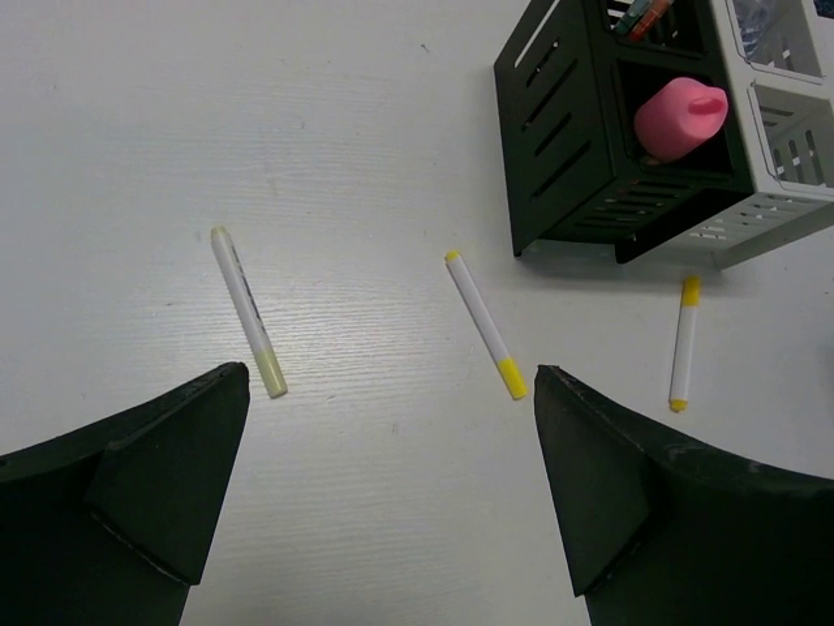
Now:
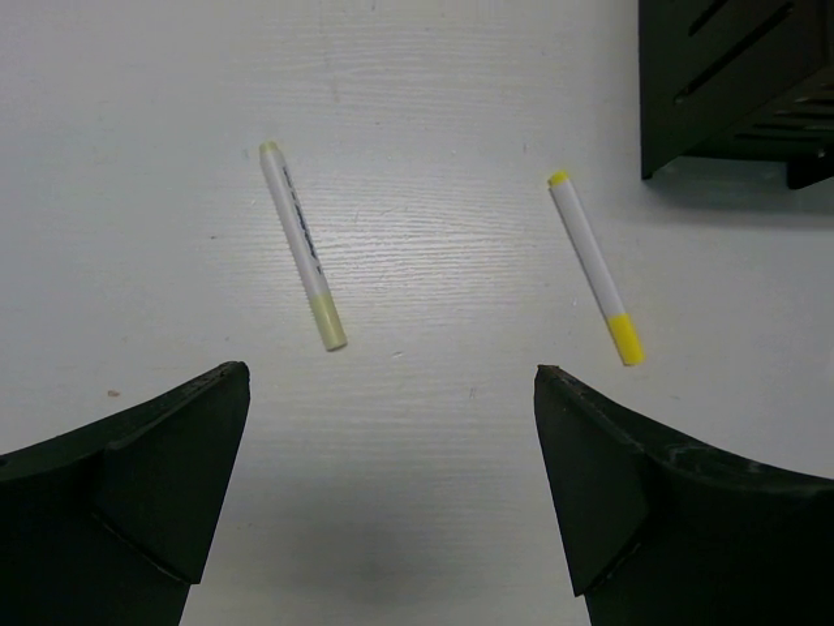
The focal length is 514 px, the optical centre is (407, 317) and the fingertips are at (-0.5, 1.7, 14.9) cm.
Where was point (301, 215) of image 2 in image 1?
[247, 284]
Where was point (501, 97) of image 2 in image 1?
[404, 194]
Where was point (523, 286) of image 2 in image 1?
[430, 339]
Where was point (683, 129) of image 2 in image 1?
[537, 220]
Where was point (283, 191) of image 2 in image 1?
[231, 264]
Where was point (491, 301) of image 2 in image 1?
[406, 352]
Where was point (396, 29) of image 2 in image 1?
[321, 143]
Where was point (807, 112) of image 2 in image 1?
[615, 209]
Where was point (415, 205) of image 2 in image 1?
[340, 277]
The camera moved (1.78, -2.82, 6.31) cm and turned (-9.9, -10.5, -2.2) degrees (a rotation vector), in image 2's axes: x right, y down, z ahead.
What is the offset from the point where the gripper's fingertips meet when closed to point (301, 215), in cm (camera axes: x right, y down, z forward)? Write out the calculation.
Same point in image 1: (247, 284)
Lens distortion: small
With the camera's turn undone = (247, 284) rotated by (9.9, 10.5, 2.2) degrees = (346, 191)
Shift in x = 346 - 301 = 45 px
Pixels from centre = 346 - 407 = -61 px
Depth = (focal length * move right - pixels from centre * move ahead) / shift = (514 * 1.78 - (-61) * 6.31) / 45 = (914.92 - (-384.91)) / 45 = 1299.83 / 45 = 28.9 cm
Right of the camera = (x - centre x) * depth / focal length = (301 - 407) * 28.9 / 514 = -6.0 cm
Down from the camera = (y - centre y) * depth / focal length = (215 - 317) * 28.9 / 514 = -5.7 cm
From the fingertips = (right, down, depth) - fingertips = (-6.0, -5.7, 28.9) - (-0.5, 1.7, 14.9) = (-5.5, -7.4, 14.0) cm
If I closed now, would that point be between the fingertips? no
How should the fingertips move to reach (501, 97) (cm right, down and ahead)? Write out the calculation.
Same point in image 1: (404, 194)
Lens distortion: small
With the camera's turn undone = (404, 194) rotated by (9.9, 10.5, 2.2) degrees = (509, 94)
Shift in x = 509 - 501 = 8 px, too small to triangulate
Depth ≈ 31.2 cm
Right of the camera ≈ 5.8 cm
Down from the camera ≈ -13.5 cm
From the fingertips = (right, down, depth) - fingertips = (5.8, -13.5, 31.2) - (-0.5, 1.7, 14.9) = (6.3, -15.2, 16.3) cm
If I closed now, would that point be between the fingertips? no
